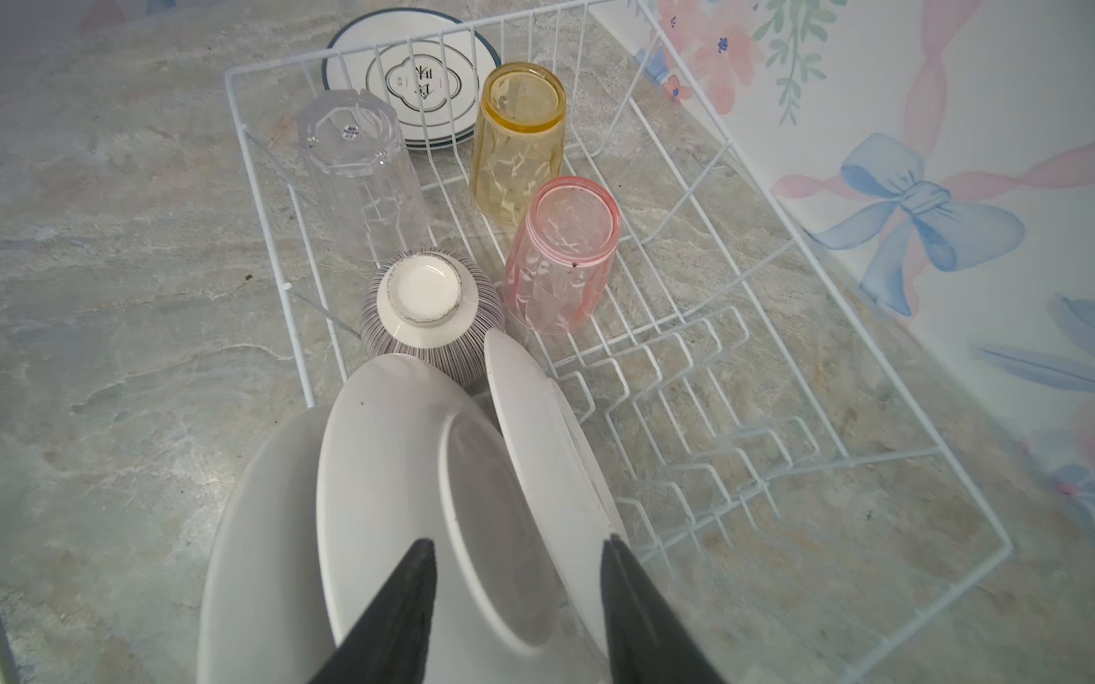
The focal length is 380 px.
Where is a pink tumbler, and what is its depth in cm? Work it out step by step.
Pixel: (568, 236)
Opposite edges: (533, 329), (592, 181)
Size in the image = √((592 - 533)² + (329 - 181)²) = 159 px
Real size ≈ 11.2 cm
Depth = focal length × real size / size in the image = 380 × 11.2 / 159 = 26.8 cm
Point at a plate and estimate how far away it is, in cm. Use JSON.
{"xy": [385, 77], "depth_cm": 40.5}
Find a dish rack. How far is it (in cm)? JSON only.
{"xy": [811, 521], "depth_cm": 31.9}
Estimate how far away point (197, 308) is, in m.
0.32
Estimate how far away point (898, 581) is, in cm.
31.1
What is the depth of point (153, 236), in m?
0.34
